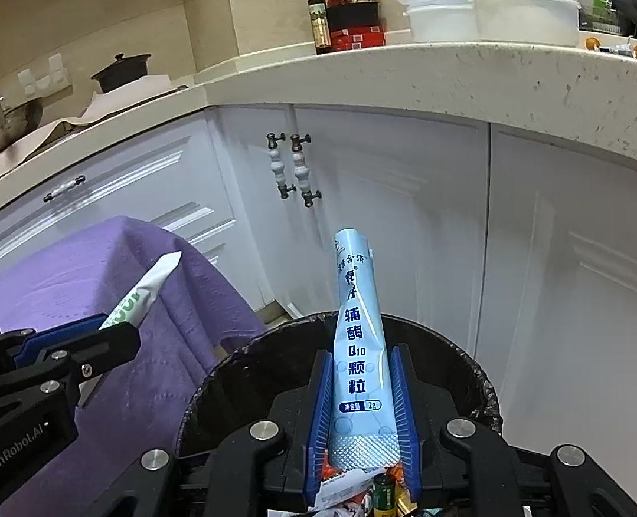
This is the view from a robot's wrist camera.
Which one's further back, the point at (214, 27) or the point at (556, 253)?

point at (214, 27)

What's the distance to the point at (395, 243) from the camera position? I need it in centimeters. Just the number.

45.7

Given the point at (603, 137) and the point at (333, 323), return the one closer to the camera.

point at (603, 137)

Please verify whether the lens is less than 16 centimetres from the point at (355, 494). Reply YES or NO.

NO

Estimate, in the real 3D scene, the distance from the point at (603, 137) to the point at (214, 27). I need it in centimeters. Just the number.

112.7

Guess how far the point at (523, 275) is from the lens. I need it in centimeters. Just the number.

29.6

